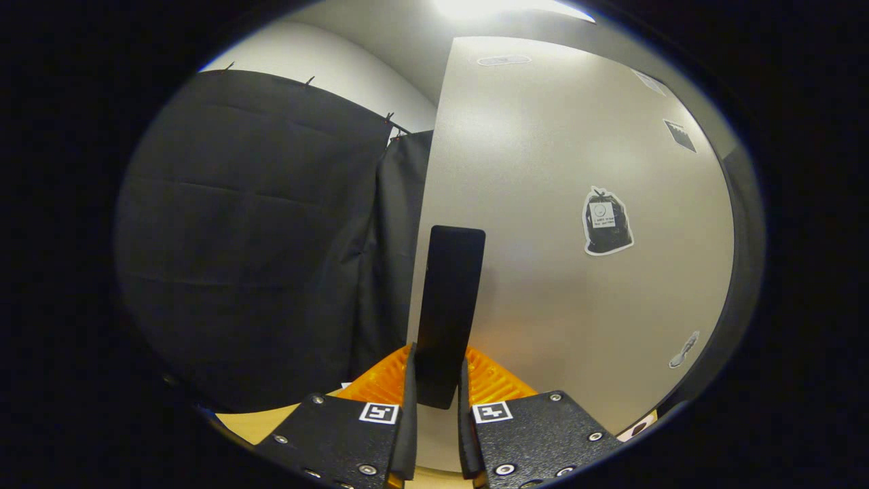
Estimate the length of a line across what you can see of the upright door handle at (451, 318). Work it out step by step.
True span ≈ 2.9 cm
Opposite edges: (420, 314), (473, 321)
Span in the image = √((473 − 420)² + (321 − 314)²) = 53 px
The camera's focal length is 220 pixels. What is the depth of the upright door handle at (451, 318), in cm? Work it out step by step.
Distance = focal length × true span ÷ span in the image = 220 × 2.9 ÷ 53 = 12.0 cm
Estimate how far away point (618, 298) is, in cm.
11.6
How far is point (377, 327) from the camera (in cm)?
84.8
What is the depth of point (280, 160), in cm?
60.6
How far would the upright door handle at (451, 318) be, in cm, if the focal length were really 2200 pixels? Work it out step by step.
Distance = focal length × true span ÷ span in the image = 2200 × 2.9 ÷ 53 = 120.4 cm
